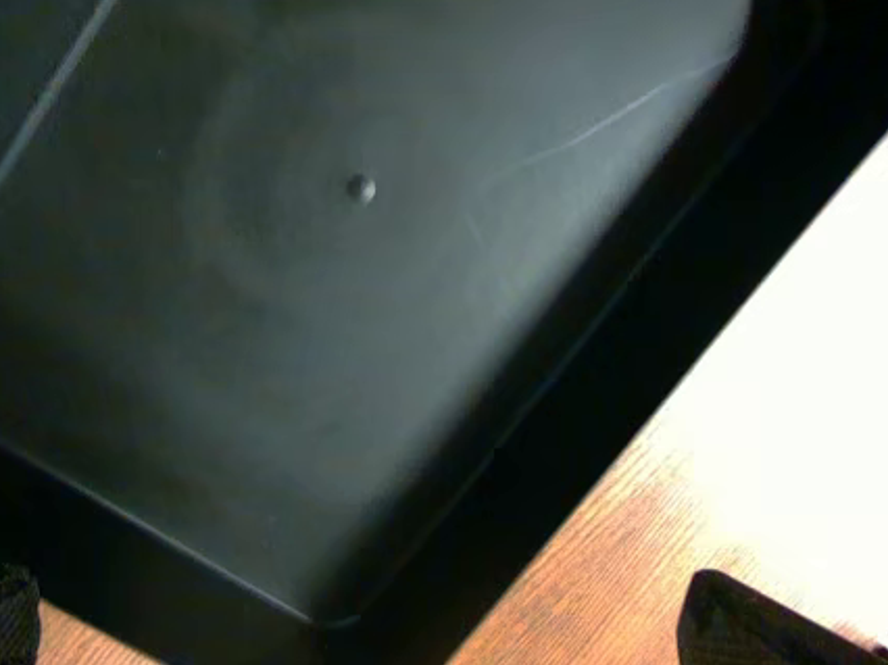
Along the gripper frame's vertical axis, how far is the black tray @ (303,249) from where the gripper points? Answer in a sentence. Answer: Go 1.7 cm up.
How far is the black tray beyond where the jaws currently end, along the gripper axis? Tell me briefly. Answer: Approx. 12.2 cm.
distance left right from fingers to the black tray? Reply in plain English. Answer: 1.6 cm to the left to line up with the black tray.
